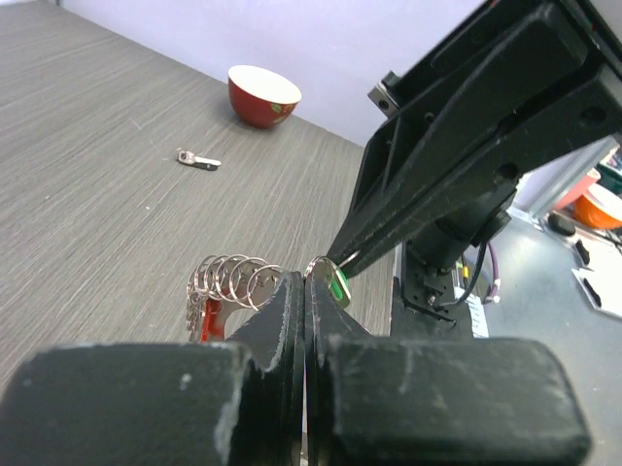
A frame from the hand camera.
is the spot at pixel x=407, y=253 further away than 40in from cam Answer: no
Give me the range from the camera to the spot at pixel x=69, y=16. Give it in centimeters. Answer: Somewhere near 65.3cm.
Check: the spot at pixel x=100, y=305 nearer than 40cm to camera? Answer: yes
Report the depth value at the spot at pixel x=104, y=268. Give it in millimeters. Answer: I'd say 335mm.
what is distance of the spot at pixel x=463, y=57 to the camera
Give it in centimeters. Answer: Its depth is about 15.4cm.
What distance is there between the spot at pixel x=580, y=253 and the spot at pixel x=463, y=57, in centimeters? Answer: It's about 70.6cm.
